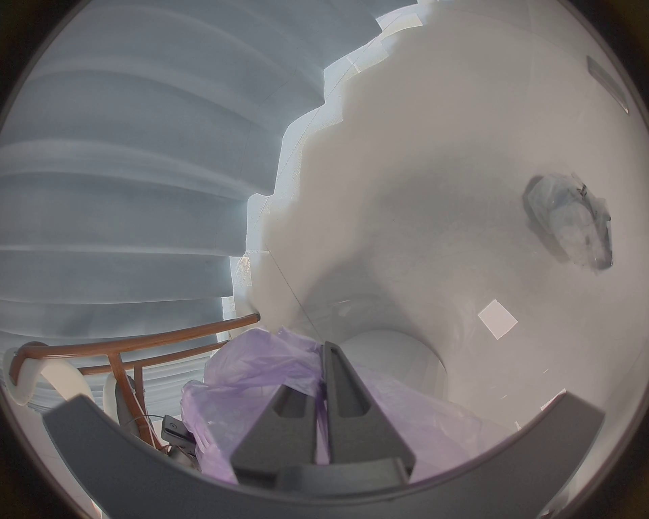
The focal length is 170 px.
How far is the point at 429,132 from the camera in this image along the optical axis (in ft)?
0.602

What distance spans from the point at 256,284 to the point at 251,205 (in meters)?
0.231

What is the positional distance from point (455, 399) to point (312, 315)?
0.909 feet

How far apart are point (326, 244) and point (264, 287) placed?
235mm

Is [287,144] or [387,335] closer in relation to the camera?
[387,335]

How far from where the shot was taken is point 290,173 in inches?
14.45

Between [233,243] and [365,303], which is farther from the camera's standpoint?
[233,243]

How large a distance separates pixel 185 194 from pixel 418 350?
51.5 cm

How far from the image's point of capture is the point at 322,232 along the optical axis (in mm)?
312

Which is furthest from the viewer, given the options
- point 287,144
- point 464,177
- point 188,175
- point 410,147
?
point 287,144

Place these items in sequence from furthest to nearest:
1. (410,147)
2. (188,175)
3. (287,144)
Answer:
1. (287,144)
2. (188,175)
3. (410,147)

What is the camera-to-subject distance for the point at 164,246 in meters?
0.288

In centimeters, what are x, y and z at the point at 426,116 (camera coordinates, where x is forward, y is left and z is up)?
(18.1, -14.4, 20.1)

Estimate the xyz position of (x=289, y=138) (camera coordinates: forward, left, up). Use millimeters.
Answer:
(369, 84, 295)

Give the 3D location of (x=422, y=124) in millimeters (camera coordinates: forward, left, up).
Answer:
(188, -137, 189)

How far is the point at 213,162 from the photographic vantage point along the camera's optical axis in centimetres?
25.2

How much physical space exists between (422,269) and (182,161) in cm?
39.6

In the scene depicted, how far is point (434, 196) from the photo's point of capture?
19.2 centimetres

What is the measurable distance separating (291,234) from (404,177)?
0.242 meters

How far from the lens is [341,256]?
28.8 cm

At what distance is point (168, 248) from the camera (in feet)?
0.974

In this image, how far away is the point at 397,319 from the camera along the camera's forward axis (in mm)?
228

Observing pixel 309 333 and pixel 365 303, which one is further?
pixel 309 333
